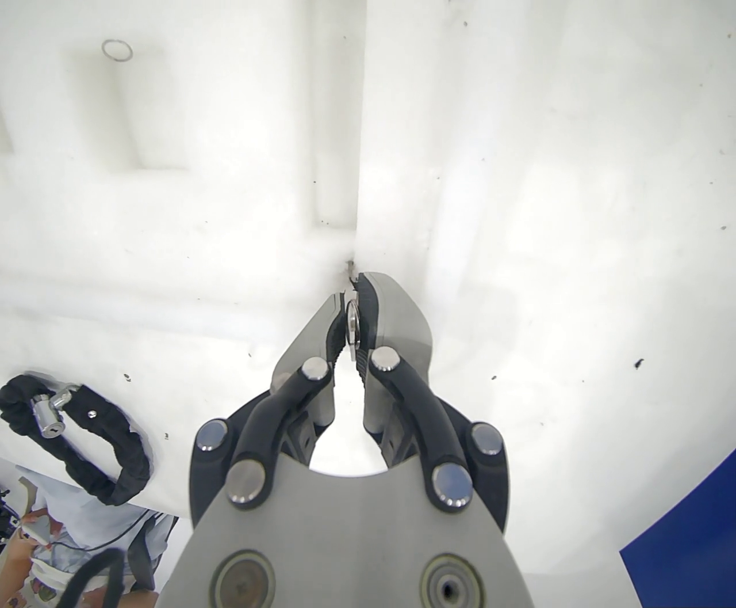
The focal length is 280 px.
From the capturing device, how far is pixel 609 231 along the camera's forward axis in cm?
13.4

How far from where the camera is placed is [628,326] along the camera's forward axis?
155mm

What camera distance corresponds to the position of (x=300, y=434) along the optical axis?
0.078 metres

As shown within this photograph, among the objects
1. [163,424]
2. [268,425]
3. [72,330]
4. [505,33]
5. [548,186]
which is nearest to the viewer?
[268,425]

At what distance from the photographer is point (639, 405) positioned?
180 millimetres

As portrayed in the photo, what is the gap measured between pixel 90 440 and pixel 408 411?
44.2 centimetres

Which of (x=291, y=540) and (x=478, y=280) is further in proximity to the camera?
(x=478, y=280)

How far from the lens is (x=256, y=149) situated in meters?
0.141

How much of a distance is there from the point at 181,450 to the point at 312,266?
27.5cm

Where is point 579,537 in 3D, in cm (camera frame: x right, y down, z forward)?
(25.3, 28.4, 27.4)

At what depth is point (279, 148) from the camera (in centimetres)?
14.1

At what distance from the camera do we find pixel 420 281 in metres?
0.164

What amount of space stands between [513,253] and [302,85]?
13.7cm

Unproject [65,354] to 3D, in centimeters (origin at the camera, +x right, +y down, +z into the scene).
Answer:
(-27.4, 6.2, 23.9)

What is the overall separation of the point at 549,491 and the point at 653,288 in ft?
0.704

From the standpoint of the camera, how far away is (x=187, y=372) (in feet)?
0.741

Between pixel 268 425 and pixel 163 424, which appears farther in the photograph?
pixel 163 424

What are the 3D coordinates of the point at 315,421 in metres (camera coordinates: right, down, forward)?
(-0.013, 0.041, 0.085)

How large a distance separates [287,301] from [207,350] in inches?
3.37

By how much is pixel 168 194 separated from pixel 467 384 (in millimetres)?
229

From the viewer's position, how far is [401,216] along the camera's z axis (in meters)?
0.149

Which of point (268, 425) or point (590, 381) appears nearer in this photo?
point (268, 425)

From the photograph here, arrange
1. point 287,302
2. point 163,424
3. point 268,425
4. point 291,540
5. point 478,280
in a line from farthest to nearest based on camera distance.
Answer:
point 163,424, point 287,302, point 478,280, point 268,425, point 291,540
